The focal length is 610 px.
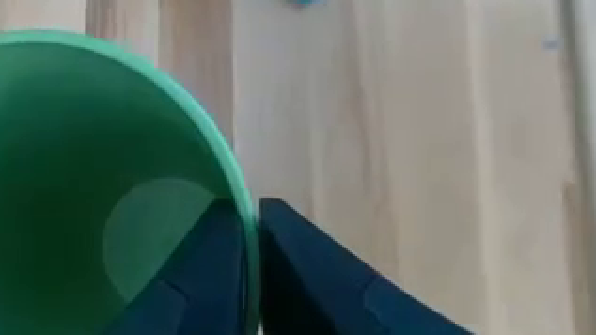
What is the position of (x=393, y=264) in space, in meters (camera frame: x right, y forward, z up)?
(0.051, 0.352, -0.052)

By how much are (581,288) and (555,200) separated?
48 millimetres

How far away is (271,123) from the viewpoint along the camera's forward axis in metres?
0.35

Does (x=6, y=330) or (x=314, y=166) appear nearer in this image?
(x=6, y=330)

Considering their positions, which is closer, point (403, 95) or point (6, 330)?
point (6, 330)

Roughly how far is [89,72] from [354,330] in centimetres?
6.9

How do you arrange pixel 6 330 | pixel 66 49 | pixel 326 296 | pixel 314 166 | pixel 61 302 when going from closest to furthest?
pixel 326 296 < pixel 66 49 < pixel 6 330 < pixel 61 302 < pixel 314 166

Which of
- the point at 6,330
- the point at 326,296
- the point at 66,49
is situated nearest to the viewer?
the point at 326,296

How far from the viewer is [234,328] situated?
6.5 cm

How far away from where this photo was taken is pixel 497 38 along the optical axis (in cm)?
37.0

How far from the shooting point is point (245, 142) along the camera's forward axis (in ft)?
1.15

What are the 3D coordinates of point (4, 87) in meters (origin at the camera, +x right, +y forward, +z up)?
(-0.055, 0.107, 0.015)

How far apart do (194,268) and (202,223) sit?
0.68 inches

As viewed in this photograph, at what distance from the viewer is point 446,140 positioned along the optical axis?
36.1 centimetres

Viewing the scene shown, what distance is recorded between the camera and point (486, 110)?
1.197ft

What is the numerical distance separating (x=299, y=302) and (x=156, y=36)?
0.30 m

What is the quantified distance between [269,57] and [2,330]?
9.96 inches

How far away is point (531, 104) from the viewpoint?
0.37 m

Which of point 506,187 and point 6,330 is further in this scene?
point 506,187

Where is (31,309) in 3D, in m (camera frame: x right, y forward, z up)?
(-0.065, 0.142, -0.035)

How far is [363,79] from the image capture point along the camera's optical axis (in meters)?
0.36

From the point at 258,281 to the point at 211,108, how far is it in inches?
10.50

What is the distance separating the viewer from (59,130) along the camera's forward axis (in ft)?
0.42
